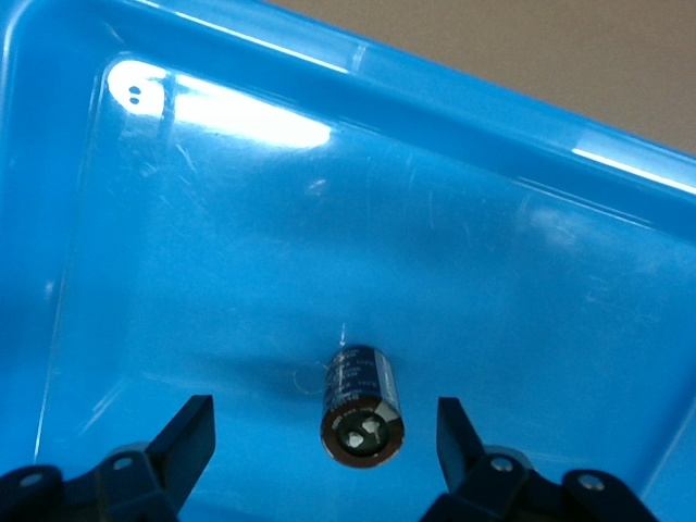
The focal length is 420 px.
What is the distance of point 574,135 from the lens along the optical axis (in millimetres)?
138

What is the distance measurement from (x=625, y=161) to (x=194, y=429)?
168 millimetres

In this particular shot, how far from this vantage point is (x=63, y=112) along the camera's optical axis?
15.1 centimetres

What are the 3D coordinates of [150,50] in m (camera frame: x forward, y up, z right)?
(0.151, 0.078, -0.072)

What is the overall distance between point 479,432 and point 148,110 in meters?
0.198

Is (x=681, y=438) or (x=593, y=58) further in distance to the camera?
(x=681, y=438)

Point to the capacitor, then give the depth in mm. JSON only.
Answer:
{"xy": [363, 405], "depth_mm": 148}

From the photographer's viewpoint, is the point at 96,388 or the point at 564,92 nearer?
the point at 564,92

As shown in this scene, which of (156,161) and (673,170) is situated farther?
(156,161)

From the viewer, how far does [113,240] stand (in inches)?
6.76

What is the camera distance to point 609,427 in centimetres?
19.7

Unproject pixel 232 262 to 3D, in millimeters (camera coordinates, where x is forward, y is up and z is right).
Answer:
(175, 1, -50)

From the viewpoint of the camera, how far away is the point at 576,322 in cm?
18.4

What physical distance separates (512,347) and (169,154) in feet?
0.541

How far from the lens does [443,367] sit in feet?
0.617

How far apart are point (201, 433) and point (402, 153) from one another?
125 millimetres

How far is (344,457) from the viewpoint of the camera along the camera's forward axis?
15.2 centimetres

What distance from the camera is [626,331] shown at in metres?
0.185
